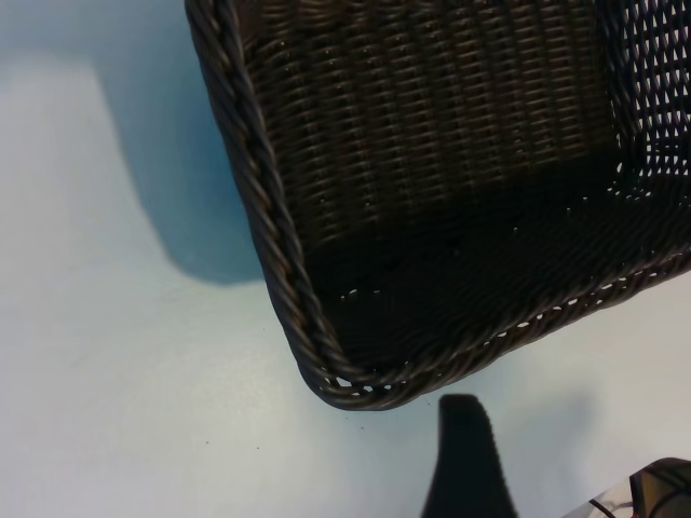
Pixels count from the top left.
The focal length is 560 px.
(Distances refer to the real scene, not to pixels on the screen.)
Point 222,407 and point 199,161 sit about 9.4 centimeters from each other.
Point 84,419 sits 19.2 centimeters from the camera.
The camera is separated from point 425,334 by 18.4 centimeters.
